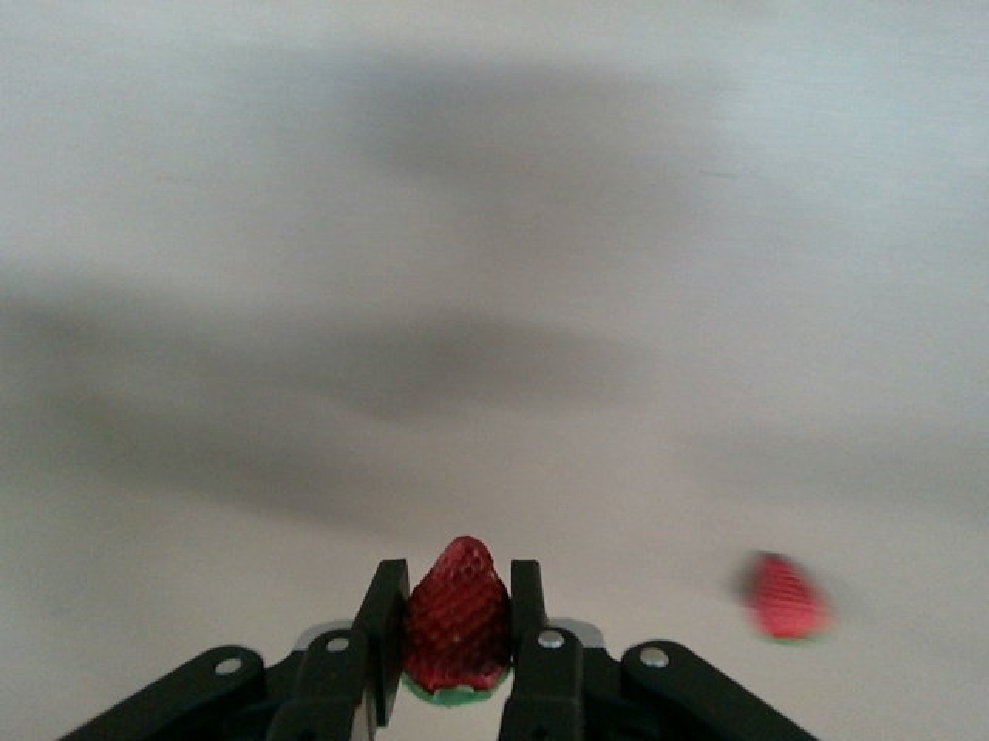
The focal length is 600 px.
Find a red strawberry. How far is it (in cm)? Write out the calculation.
Position in the image: (458, 613)
Opposite edges: (457, 537), (457, 686)
Span in the image = 686 − 537 = 149 px
Real span ≈ 3.4 cm
Depth = focal length × real span / span in the image = 600 × 3.4 / 149 = 13.7 cm
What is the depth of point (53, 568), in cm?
41.6
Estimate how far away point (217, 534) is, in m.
0.36
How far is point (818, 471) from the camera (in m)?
0.26
